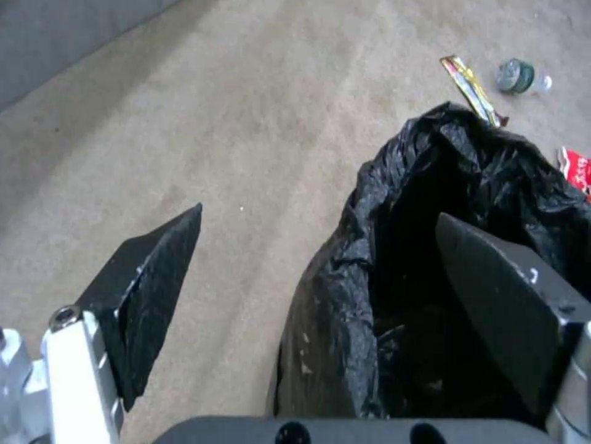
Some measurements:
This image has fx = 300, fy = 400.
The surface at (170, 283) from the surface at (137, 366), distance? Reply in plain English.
~2.5 centimeters

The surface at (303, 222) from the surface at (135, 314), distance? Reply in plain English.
41.2 centimeters or so.

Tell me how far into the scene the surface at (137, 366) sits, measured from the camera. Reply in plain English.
Close to 9.0 centimeters.

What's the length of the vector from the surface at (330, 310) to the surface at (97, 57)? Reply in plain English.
~56.4 centimeters

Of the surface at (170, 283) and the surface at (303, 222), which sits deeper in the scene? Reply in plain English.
The surface at (303, 222), by depth.

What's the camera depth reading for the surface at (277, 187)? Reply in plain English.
Roughly 50.9 centimeters from the viewpoint.

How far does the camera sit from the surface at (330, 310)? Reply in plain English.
About 15.8 centimeters.

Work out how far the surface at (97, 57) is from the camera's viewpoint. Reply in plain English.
Roughly 51.4 centimeters.

